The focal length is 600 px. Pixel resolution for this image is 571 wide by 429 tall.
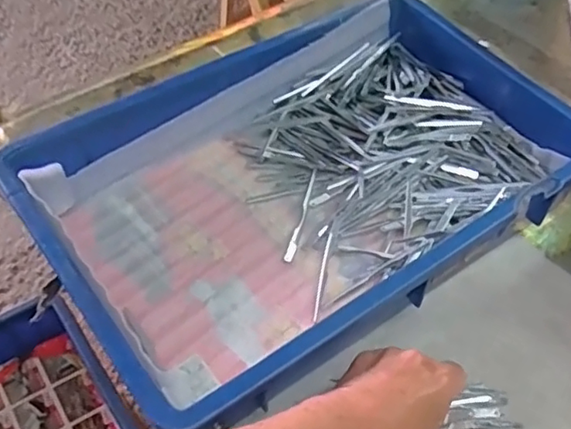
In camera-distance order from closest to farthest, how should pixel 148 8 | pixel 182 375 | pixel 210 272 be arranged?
pixel 182 375
pixel 210 272
pixel 148 8

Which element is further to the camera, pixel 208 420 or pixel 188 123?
pixel 188 123

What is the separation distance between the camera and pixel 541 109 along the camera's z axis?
1.785 feet

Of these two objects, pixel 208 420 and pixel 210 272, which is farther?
pixel 210 272

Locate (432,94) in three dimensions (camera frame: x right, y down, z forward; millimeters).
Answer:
(143, -114, 591)

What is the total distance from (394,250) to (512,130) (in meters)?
0.170

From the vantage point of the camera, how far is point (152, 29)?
1539 mm

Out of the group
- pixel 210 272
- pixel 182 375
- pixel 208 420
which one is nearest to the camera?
pixel 208 420

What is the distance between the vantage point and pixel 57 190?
0.515 metres

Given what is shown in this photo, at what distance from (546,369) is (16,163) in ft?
1.433

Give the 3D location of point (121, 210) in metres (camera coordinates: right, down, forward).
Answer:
(-0.141, -0.002, 0.545)

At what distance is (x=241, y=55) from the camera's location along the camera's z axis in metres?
0.575

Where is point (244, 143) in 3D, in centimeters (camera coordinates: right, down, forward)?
(-3.7, -6.6, 59.7)

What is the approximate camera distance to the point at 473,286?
483 millimetres

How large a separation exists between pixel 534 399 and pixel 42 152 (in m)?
0.425

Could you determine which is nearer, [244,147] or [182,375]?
[182,375]

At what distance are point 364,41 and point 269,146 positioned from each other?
0.159m

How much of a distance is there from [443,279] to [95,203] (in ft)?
1.000

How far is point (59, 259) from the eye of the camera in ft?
1.409

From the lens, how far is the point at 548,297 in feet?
1.562

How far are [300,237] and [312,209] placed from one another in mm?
32

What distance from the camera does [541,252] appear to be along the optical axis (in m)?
0.505

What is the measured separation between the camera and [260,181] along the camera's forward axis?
0.564m
